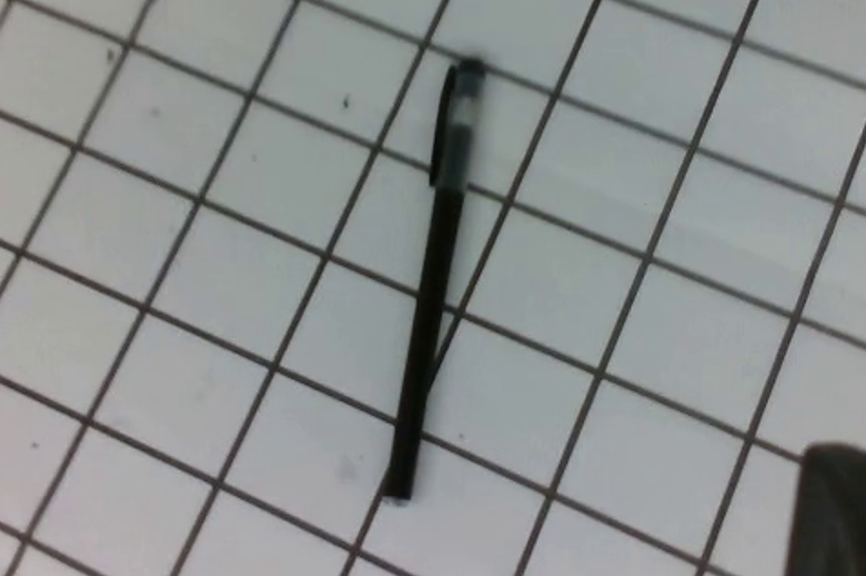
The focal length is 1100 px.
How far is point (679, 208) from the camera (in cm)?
38.3
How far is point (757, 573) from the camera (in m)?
0.350
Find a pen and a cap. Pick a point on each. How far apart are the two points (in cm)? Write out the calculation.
Pen: pixel (428, 317), depth ≈ 38.0 cm
Cap: pixel (459, 126), depth ≈ 39.8 cm
Offset in the image plane ≈ 6.9 cm
Depth offset = 39.8 - 38.0 = 1.8 cm
Distance = sqrt(offset in the image plane^2 + depth offset^2) = sqrt(6.9^2 + 1.8^2) = 7.1 cm
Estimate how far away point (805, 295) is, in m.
0.372
